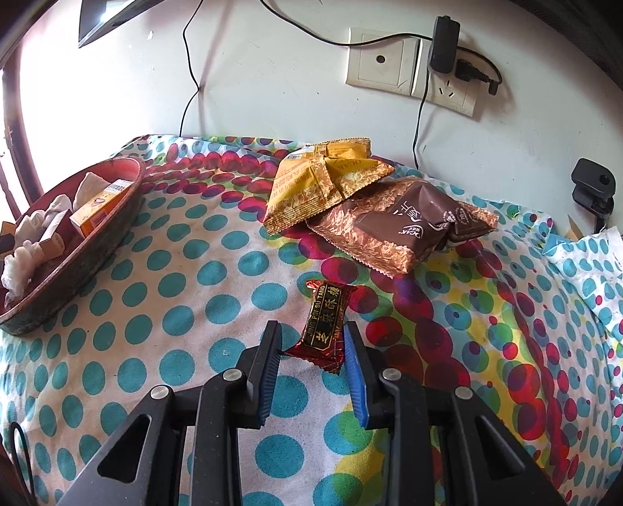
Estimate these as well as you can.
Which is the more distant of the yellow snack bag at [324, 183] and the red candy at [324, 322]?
The yellow snack bag
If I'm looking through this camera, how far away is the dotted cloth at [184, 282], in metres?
0.168 metres
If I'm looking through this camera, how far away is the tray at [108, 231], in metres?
0.167 metres
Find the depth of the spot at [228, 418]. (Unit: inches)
2.2 inches
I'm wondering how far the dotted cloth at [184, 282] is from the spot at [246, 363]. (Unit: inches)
4.4 inches
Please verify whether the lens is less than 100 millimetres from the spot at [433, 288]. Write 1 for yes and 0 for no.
0
